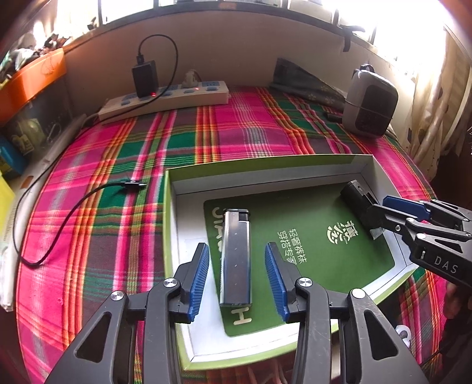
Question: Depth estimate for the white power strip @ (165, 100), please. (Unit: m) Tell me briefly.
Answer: The white power strip @ (165, 100) appears at a camera distance of 0.266 m.

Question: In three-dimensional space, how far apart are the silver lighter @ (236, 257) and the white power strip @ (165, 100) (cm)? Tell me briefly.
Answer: The silver lighter @ (236, 257) and the white power strip @ (165, 100) sit about 28.4 cm from each other.

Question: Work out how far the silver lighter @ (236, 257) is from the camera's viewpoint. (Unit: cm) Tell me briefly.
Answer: Seen from the camera, the silver lighter @ (236, 257) lies at a depth of 12.9 cm.

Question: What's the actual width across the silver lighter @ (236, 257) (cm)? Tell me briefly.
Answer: To fit around the silver lighter @ (236, 257), the fingers should spread 2.2 cm.

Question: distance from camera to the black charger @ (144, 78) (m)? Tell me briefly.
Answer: From where the picture was taken, the black charger @ (144, 78) is about 0.240 m away.

